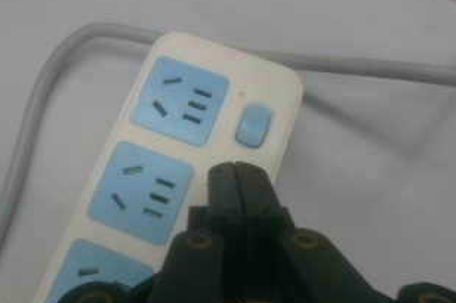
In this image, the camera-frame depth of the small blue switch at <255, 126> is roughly 13 cm.
